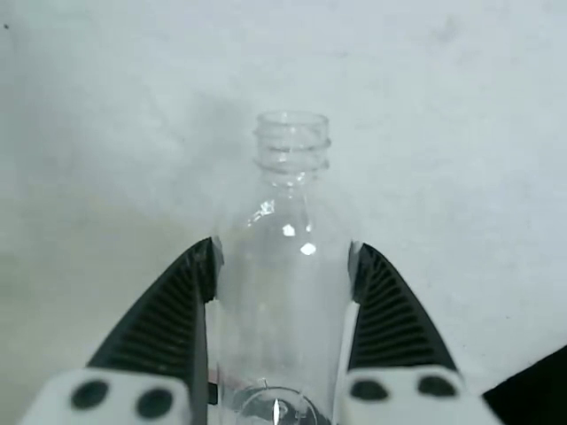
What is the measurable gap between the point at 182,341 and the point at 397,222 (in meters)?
0.099

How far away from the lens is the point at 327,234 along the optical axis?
15.5 cm

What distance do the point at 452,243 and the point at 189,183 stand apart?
0.107 meters

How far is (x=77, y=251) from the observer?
16.0 centimetres

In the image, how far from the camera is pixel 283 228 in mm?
152

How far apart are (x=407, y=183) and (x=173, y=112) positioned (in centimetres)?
9.1

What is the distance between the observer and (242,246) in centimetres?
15.4

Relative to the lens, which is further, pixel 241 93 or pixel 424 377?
pixel 241 93

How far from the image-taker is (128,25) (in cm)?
13.4

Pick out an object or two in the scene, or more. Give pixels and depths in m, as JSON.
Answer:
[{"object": "uncapped bottle", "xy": [283, 302], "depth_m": 0.158}]

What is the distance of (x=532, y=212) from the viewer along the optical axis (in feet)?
0.527

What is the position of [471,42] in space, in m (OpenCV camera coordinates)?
(0.061, -0.059, 0.138)

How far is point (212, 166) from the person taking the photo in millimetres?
150

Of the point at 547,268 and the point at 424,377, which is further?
the point at 547,268

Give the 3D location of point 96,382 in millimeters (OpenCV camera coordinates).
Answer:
(-37, 31, 74)

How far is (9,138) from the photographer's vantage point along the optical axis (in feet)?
0.479

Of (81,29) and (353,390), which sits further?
(81,29)

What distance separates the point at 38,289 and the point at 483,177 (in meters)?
0.184
